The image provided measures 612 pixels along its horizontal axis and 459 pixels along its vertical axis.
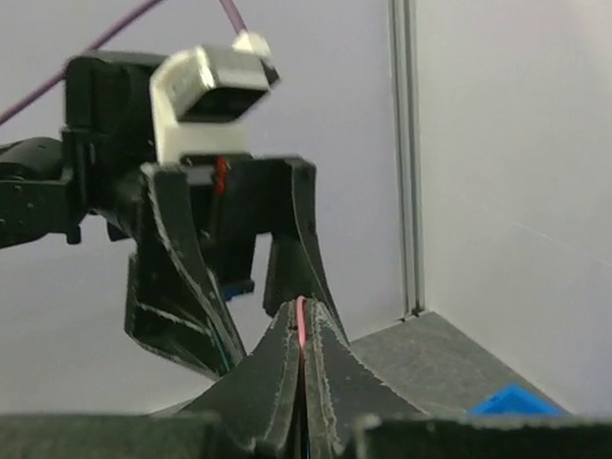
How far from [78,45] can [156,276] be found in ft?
1.780

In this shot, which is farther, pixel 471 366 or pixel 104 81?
pixel 471 366

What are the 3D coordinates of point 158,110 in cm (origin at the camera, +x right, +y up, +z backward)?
(-8.2, 6.6, -31.9)

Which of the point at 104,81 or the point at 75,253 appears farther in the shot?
the point at 75,253

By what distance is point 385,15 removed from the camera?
34.81 inches

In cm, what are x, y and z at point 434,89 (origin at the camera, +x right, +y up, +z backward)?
(19.8, 21.5, -88.1)

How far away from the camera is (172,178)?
0.950ft

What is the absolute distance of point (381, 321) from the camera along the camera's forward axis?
3.570 feet

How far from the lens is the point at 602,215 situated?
0.646m

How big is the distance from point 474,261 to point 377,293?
0.733 feet

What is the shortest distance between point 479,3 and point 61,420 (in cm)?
81.0

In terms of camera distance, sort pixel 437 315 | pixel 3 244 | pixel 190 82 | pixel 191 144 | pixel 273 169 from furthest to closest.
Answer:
pixel 437 315, pixel 3 244, pixel 273 169, pixel 191 144, pixel 190 82

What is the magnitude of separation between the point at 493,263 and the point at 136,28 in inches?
23.68

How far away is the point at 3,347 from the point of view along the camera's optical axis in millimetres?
820

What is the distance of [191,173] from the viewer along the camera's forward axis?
31.8 centimetres

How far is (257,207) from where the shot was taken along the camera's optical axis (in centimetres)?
35.0

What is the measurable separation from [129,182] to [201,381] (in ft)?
2.172

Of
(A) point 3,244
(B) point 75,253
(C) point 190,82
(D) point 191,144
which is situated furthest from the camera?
(B) point 75,253

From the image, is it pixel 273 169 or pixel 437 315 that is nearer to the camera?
pixel 273 169

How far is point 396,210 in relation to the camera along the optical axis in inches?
39.97

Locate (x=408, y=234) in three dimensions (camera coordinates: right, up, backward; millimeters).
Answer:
(183, -9, -1023)

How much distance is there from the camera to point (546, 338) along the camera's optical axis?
78.0 centimetres

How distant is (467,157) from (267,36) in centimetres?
34.2
